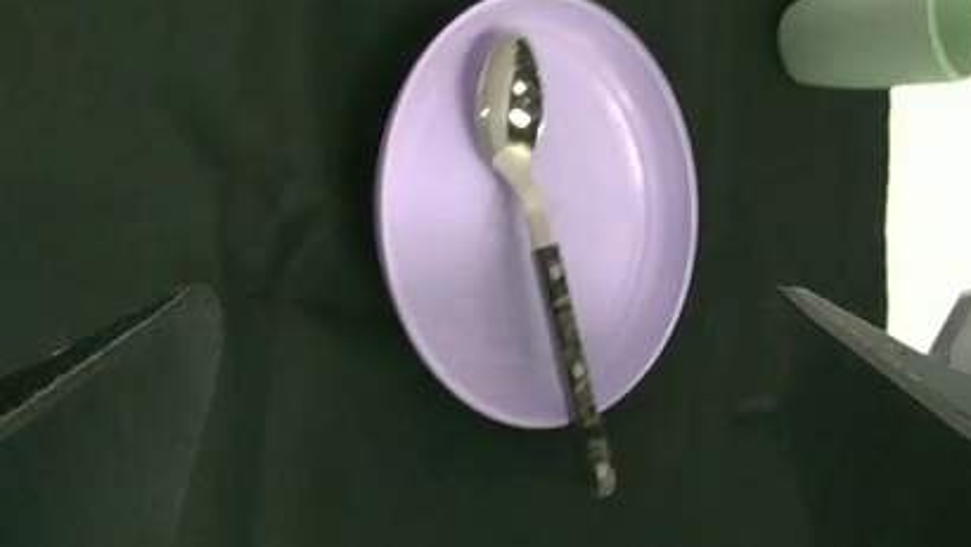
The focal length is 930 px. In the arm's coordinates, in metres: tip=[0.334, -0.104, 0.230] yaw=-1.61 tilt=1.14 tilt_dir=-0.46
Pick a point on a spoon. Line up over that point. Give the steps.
Spoon: at (548, 280)
Where the gripper would land: (77, 293)
Gap right in the image ≈ 0.196 m
Gap up in the image ≈ 0.005 m
Image right, in the arm's axes = (cos(yaw), sin(yaw)) = (cos(-1.61), sin(-1.61)) = (-0.039, -0.999)
Image up, in the arm's axes = (-sin(yaw), cos(yaw)) = (0.999, -0.039)
Move = gap right × image right + gap up × image up = 0.196 × (-0.039, -0.999) + 0.005 × (0.999, -0.039) = (-0.003, -0.196) m
New position = tip + move = (0.334, -0.104) + (-0.003, -0.196) = (0.331, -0.300) m
Length of the move = √((-0.003)² + (-0.196)²) = 0.196 m
Lined up to begin with (within 0.02 m)? 0.196 ≥ 0.02, so no
